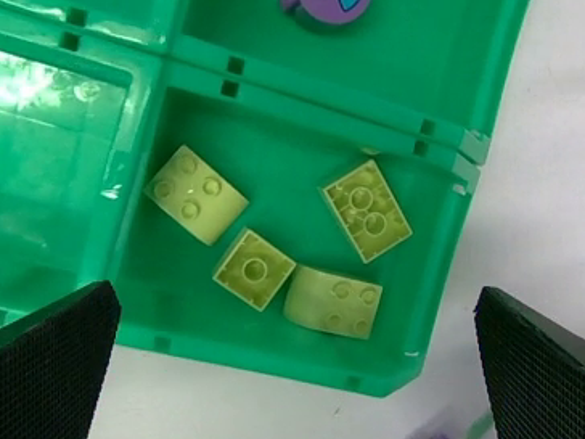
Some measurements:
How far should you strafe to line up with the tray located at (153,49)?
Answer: 2.4 inches left or so.
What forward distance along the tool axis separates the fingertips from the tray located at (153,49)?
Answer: About 4.9 inches, forward only.
